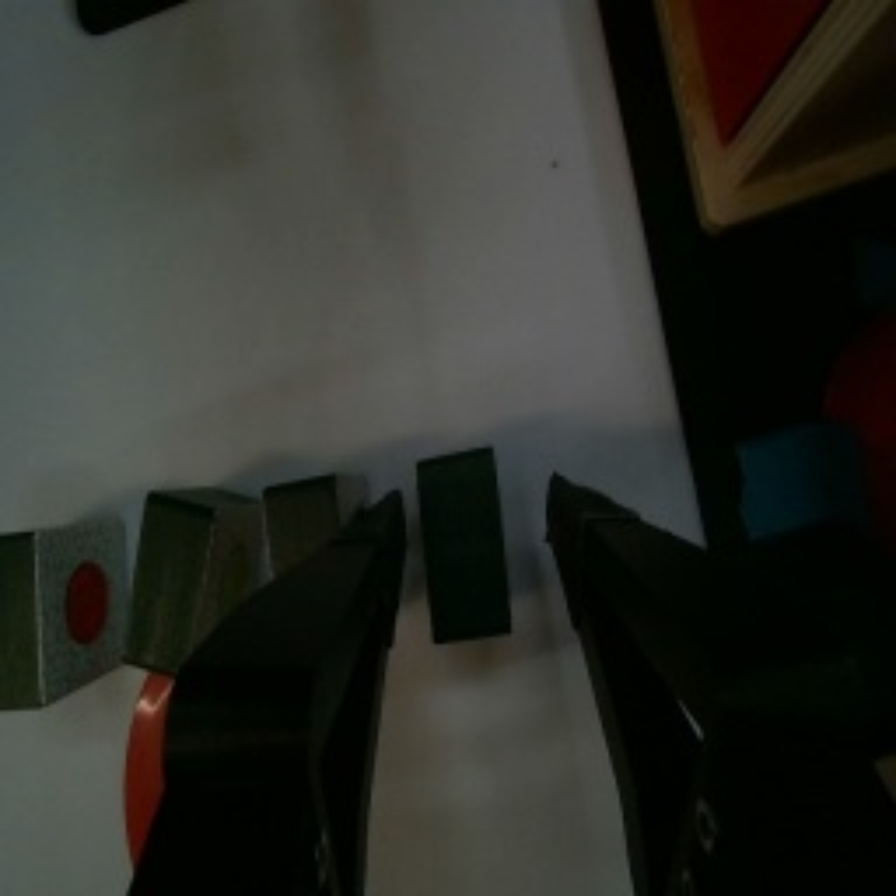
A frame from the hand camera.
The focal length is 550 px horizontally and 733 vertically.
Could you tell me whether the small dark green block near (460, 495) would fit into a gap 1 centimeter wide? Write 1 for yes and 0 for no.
0
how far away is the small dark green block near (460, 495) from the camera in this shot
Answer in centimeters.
Depth: 14.7 centimeters.
